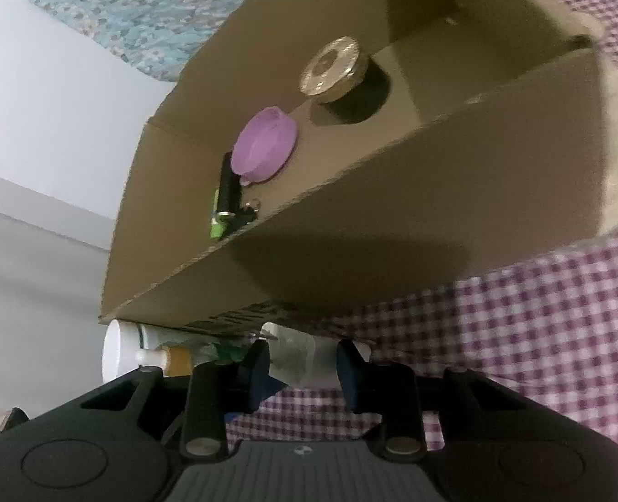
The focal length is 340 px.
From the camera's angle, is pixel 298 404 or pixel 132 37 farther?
pixel 132 37

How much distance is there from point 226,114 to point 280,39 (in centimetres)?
10.2

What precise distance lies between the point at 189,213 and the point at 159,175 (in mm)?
47

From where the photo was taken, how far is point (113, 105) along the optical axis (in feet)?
2.600

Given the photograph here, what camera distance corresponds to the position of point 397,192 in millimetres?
86

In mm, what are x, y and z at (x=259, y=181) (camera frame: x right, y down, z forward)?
(-45, -64, 311)

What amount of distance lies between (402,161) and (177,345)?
18.7cm

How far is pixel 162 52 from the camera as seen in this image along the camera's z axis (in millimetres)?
865

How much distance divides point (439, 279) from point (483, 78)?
0.133 metres

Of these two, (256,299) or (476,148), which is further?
(256,299)

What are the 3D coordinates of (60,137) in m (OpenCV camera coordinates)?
(-0.625, -0.297, 0.666)

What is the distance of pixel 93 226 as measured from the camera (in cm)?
78.5

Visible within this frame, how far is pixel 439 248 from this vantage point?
12.0 cm

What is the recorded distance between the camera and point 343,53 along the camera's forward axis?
0.690ft

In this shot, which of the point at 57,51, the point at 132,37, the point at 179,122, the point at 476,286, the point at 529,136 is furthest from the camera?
the point at 132,37

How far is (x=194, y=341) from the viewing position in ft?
0.737

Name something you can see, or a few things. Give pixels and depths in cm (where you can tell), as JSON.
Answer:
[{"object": "gold-capped dark jar", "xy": [334, 69], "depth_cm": 21.3}, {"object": "charger plug", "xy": [302, 357]}, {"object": "cardboard box", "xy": [352, 238], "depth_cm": 11.0}, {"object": "purple lid", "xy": [265, 146]}]

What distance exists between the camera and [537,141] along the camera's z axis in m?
0.065
